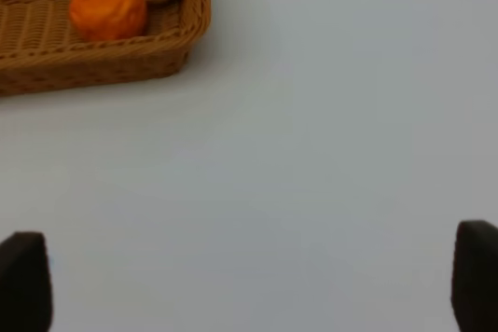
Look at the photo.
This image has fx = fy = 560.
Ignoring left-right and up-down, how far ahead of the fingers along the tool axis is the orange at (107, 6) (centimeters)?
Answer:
42.8 centimeters
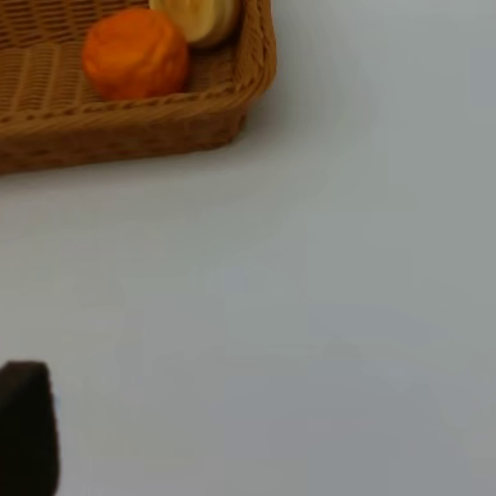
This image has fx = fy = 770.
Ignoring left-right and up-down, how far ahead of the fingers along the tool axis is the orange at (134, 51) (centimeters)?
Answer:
42.7 centimeters
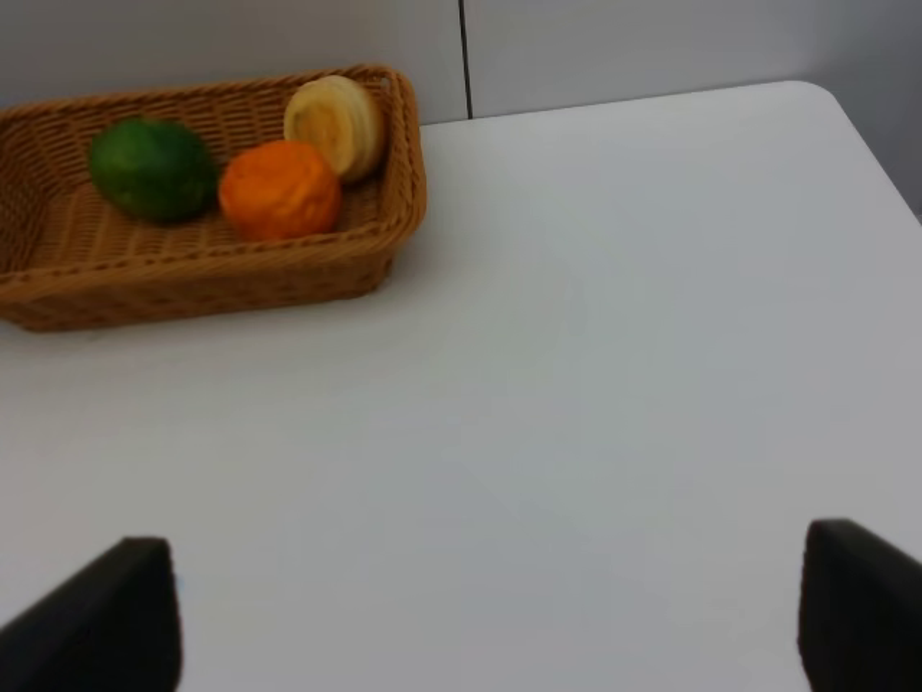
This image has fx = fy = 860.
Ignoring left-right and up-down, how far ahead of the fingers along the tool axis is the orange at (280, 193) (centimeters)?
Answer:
42.6 centimeters
